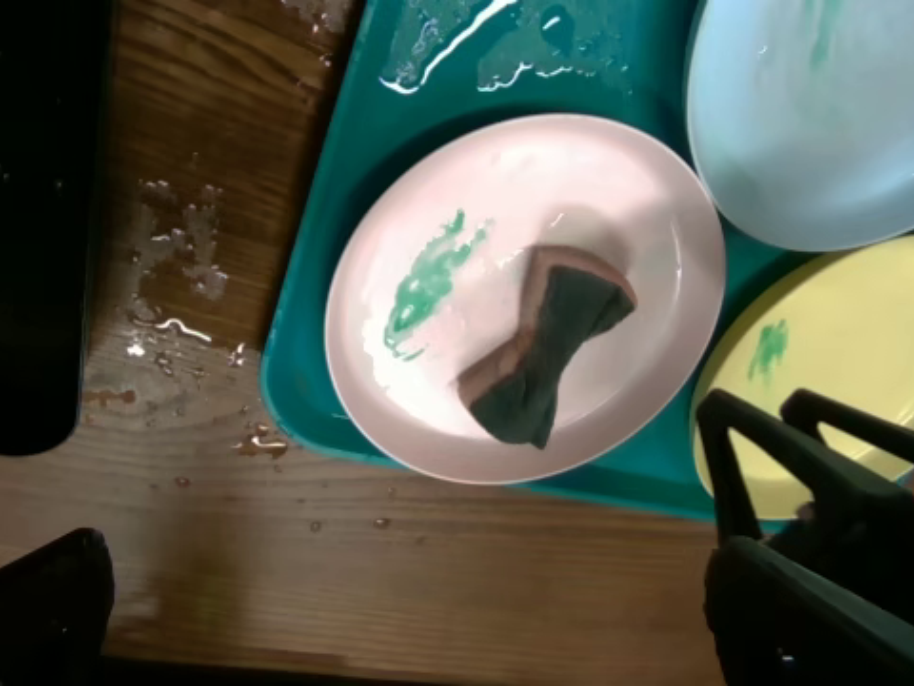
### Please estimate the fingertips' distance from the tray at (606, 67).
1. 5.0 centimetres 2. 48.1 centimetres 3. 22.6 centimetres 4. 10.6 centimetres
3.

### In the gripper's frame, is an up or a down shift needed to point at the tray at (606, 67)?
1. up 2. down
1.

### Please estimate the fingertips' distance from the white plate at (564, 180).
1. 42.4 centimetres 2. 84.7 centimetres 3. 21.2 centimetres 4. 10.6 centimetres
3.

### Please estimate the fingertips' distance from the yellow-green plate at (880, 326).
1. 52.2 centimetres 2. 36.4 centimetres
2.

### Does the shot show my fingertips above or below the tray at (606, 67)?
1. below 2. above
1.

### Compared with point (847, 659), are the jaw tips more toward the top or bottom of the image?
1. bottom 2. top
2.

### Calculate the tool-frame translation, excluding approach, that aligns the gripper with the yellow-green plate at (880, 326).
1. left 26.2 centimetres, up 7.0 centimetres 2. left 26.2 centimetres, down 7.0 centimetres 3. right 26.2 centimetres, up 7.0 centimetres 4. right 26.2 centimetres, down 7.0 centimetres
4.

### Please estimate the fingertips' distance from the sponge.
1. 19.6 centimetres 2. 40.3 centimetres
1.

